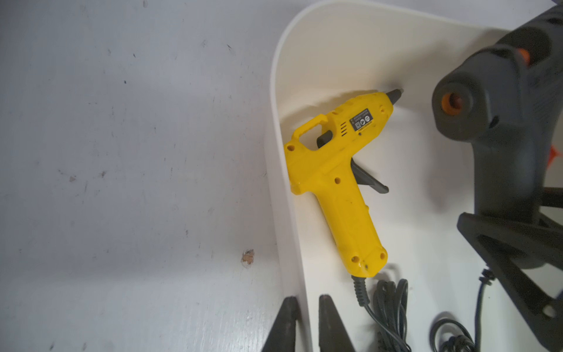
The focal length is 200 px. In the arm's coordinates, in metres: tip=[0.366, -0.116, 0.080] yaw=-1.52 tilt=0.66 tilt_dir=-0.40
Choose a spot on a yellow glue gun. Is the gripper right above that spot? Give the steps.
Yellow glue gun: pixel (335, 182)
Spot straight below the gripper: (288, 292)
Offset right in the picture ≈ 0.048 m
Offset up in the picture ≈ 0.055 m
Picture right, in the arm's axes = (cos(yaw), sin(yaw)) = (cos(-1.52), sin(-1.52)) = (0.051, -0.999)
Picture up, in the arm's axes = (-sin(yaw), cos(yaw)) = (0.999, 0.051)
Move = offset right × picture right + offset up × picture up = 0.048 × (0.051, -0.999) + 0.055 × (0.999, 0.051) = (0.057, -0.045) m
Goal = tip + move = (0.366, -0.116) + (0.057, -0.045) = (0.423, -0.161) m
Length of the move = √(0.057² + (-0.045)²) = 0.073 m
Lined up (within 0.02 m)? 0.073 ≥ 0.02, so no
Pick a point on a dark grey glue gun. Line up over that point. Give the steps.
Dark grey glue gun: pixel (499, 122)
Spot straight below the gripper: (288, 292)
Offset right in the picture ≈ 0.107 m
Offset up in the picture ≈ 0.080 m
Picture right, in the arm's axes = (cos(yaw), sin(yaw)) = (cos(-1.52), sin(-1.52)) = (0.051, -0.999)
Picture up, in the arm's axes = (-sin(yaw), cos(yaw)) = (0.999, 0.051)
Move = offset right × picture right + offset up × picture up = 0.107 × (0.051, -0.999) + 0.080 × (0.999, 0.051) = (0.085, -0.103) m
Goal = tip + move = (0.366, -0.116) + (0.085, -0.103) = (0.451, -0.219) m
Length of the move = √(0.085² + (-0.103)²) = 0.134 m
Lined up to begin with (within 0.02 m)? 0.134 ≥ 0.02, so no
